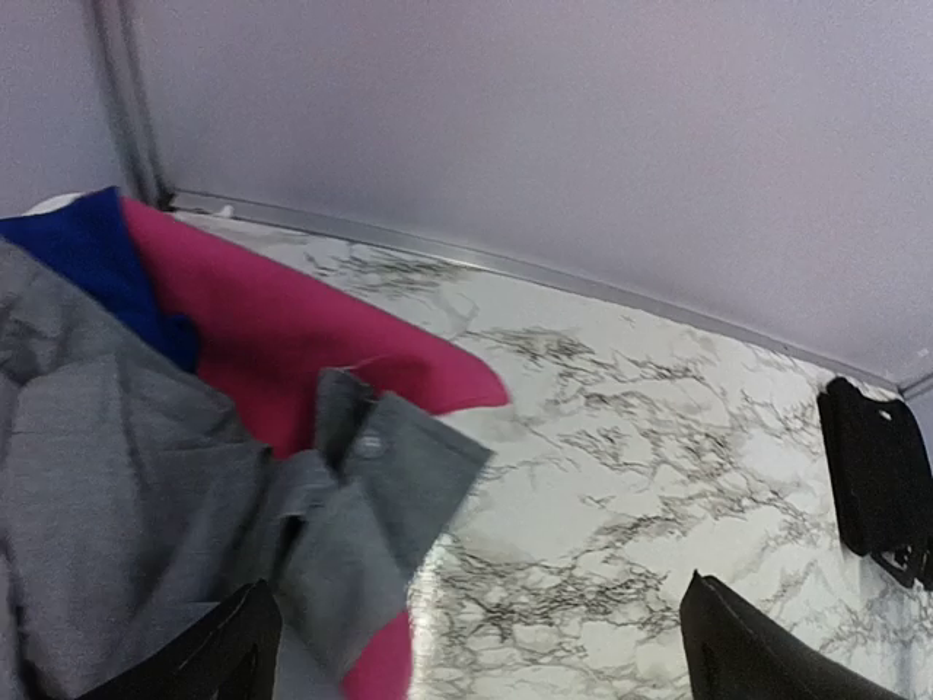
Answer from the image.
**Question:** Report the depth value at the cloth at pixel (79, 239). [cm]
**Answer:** The depth is 19.5 cm.

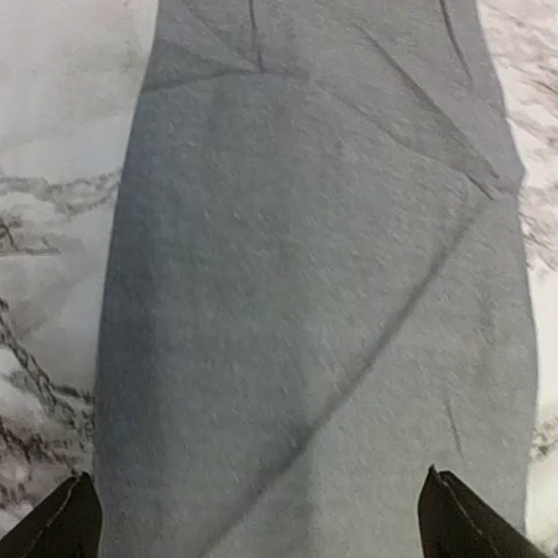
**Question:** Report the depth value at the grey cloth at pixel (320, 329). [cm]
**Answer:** The depth is 17.8 cm.

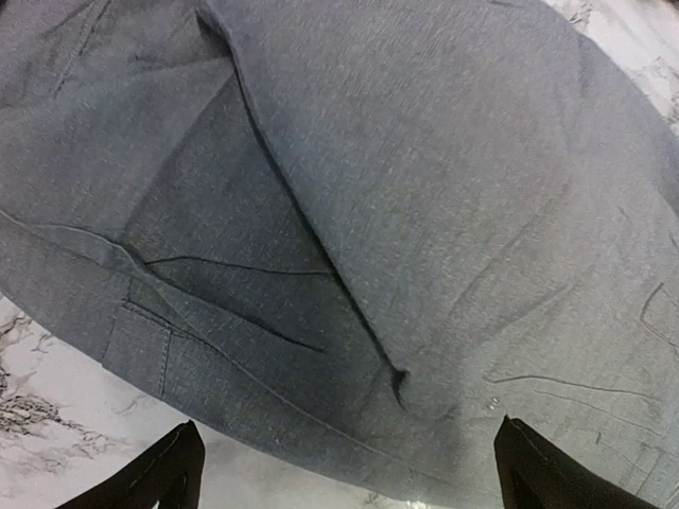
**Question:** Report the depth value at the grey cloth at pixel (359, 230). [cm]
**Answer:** The depth is 13.8 cm.

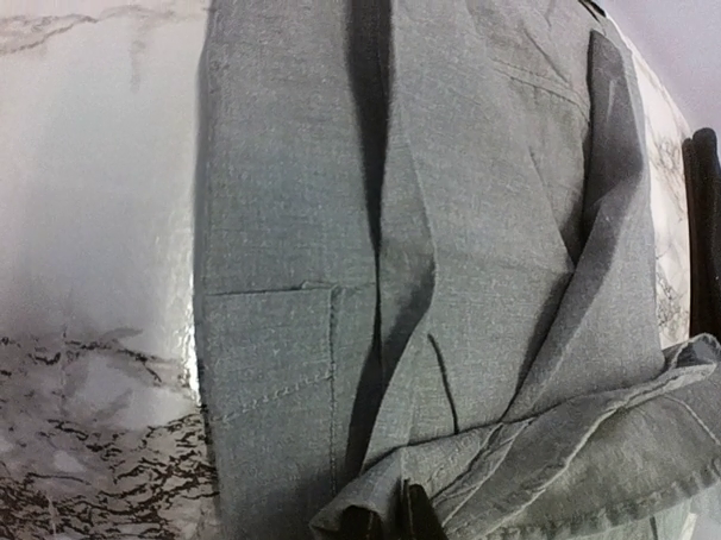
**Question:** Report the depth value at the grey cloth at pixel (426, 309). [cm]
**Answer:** The depth is 11.8 cm.

